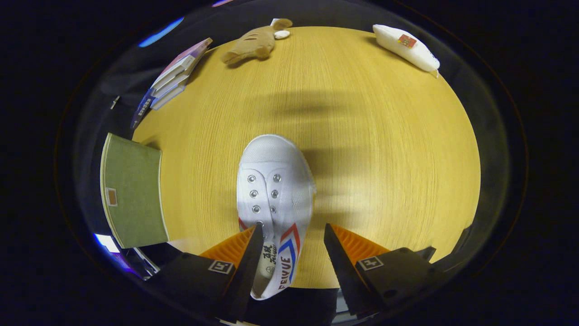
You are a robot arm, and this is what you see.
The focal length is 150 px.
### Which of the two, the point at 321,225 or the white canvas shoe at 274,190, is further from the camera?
point at 321,225

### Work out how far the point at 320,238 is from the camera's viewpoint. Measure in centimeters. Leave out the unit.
17.7

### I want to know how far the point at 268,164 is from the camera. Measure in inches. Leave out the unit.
6.1

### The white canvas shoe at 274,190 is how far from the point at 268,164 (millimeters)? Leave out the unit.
32

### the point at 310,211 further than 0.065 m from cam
yep

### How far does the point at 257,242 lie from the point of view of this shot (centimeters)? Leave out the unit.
12.1

